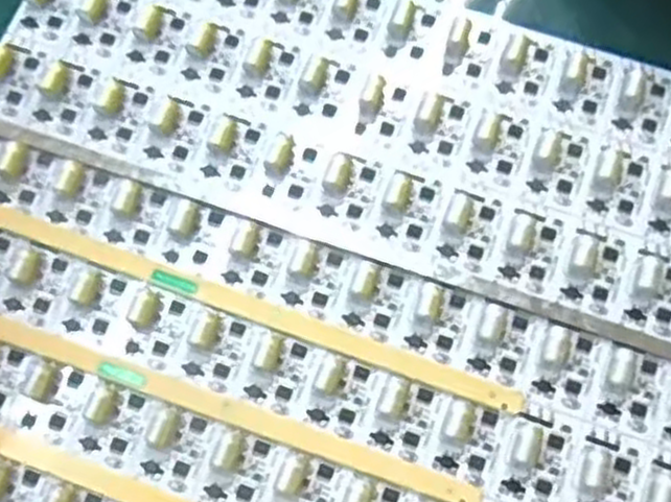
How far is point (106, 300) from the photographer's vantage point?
0.287 meters

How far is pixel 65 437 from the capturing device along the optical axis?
0.883 feet

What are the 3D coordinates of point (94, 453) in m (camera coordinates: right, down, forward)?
(-0.080, 0.067, 0.267)

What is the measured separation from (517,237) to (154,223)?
0.421 feet

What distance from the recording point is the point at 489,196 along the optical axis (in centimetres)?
30.0

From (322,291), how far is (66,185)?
0.326 ft

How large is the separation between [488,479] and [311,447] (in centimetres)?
5.9

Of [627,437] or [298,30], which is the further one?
[298,30]

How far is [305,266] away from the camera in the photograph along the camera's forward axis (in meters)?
0.285

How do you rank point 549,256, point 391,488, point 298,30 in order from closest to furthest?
point 391,488 < point 549,256 < point 298,30

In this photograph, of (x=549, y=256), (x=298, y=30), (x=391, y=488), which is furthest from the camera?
(x=298, y=30)

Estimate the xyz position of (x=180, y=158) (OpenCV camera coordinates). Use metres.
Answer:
(-0.057, -0.034, 0.307)

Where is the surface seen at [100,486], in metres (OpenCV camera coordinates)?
(-0.077, 0.077, 0.263)

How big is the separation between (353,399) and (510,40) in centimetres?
15.0

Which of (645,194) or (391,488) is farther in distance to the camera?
(645,194)

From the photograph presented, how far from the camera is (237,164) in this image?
0.305 metres

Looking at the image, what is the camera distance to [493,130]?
309 millimetres

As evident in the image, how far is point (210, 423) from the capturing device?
270 mm

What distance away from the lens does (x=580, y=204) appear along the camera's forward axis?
0.982 ft

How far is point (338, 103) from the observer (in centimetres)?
31.6

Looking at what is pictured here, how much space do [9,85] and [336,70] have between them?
124mm

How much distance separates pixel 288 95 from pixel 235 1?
0.048 meters

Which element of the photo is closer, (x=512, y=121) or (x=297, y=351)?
(x=297, y=351)
